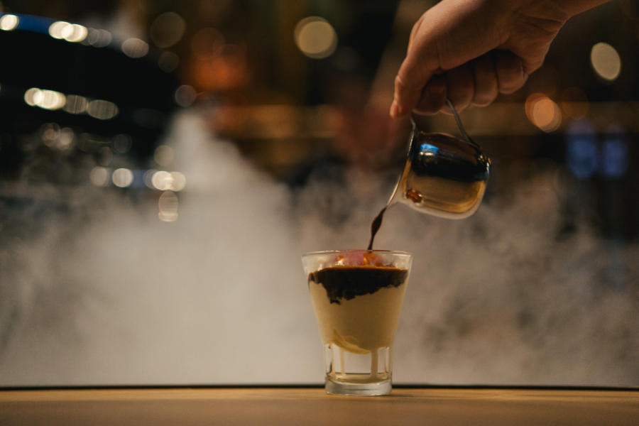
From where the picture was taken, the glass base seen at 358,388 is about 51.1 cm away.
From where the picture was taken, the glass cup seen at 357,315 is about 52.5 cm away.
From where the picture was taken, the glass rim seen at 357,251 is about 52.2 cm away.
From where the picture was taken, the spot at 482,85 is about 59.7 cm away.
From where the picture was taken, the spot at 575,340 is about 63.3 cm away.
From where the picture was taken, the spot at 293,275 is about 67.1 cm away.
